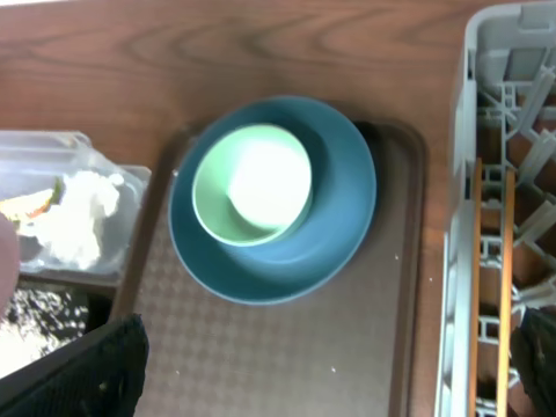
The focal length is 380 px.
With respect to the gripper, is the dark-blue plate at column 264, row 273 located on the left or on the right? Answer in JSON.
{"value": "left"}
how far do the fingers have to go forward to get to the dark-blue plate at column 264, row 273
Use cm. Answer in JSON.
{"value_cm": 23}
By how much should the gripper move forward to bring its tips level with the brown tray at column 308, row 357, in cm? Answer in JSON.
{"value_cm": 18}
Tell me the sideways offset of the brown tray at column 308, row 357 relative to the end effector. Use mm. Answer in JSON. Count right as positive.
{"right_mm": -15}
